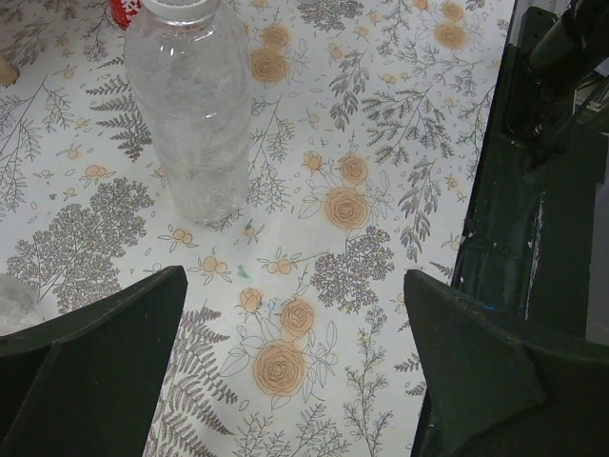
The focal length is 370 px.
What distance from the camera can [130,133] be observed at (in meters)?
0.34

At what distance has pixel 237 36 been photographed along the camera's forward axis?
0.568 feet

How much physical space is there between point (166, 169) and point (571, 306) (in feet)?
1.18

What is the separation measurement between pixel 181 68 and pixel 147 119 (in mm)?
43

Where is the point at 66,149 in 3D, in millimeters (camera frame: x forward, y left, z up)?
(323, 202, 73)

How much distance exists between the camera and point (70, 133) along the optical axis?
1.079ft

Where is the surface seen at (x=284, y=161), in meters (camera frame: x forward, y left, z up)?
(0.345, 0.012, 0.065)

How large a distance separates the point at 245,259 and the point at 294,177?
8.8 cm

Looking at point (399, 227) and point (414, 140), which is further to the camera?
point (414, 140)

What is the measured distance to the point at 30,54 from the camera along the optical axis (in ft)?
1.15

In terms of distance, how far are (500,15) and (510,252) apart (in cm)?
30.6

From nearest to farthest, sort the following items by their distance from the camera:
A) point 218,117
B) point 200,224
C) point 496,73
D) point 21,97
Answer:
point 218,117 < point 200,224 < point 21,97 < point 496,73

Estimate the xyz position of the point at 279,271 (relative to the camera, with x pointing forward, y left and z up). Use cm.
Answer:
(30.9, 1.5, -3.3)

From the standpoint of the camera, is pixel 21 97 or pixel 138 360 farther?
pixel 21 97

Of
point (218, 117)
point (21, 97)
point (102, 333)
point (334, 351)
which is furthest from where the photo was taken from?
point (21, 97)

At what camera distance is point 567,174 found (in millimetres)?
379

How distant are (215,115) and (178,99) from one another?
2.0cm

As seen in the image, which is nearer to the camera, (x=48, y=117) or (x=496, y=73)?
(x=48, y=117)

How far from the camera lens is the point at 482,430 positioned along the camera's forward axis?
9.0cm

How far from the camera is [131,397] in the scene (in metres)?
0.10

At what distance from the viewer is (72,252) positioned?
0.965 ft

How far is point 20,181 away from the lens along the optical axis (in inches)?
12.15
